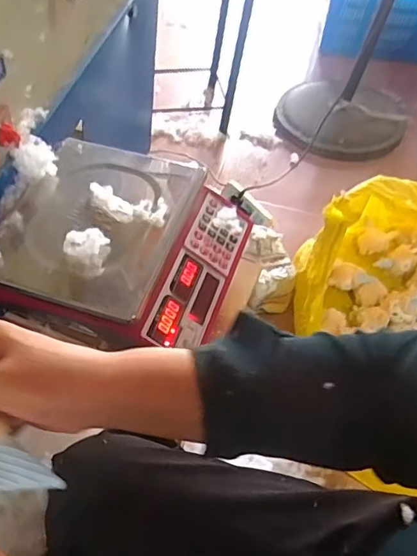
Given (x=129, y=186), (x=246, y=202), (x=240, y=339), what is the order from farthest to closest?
(x=246, y=202) > (x=129, y=186) > (x=240, y=339)

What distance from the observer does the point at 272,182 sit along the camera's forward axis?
161.8 centimetres

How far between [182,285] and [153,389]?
0.389 meters

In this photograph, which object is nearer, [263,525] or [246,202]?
[263,525]

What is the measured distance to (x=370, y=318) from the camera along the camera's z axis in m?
1.306

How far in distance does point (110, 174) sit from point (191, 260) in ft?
0.567

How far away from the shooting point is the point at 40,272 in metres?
0.610

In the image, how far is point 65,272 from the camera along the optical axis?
0.609m

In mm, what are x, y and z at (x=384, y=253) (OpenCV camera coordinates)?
(468, -52, 1493)

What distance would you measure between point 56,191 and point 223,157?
103.0 centimetres

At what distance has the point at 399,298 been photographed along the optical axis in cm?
132.3

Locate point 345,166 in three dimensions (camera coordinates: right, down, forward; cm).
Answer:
(41.8, -33.7, 177.3)

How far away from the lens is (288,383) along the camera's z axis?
0.331 m

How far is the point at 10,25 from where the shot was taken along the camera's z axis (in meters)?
0.689

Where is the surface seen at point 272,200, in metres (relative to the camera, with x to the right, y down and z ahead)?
(0.176, -0.215, 1.597)

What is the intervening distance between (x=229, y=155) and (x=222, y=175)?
0.223 ft

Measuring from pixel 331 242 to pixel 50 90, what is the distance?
65.3cm

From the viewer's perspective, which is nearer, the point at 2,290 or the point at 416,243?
the point at 2,290

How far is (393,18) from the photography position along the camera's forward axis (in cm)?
206.5

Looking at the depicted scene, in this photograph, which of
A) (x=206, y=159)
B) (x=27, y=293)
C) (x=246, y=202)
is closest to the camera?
(x=27, y=293)

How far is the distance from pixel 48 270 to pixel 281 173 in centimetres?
117.6

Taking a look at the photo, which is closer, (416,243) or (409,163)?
(416,243)

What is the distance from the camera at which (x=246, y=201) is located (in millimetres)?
1493
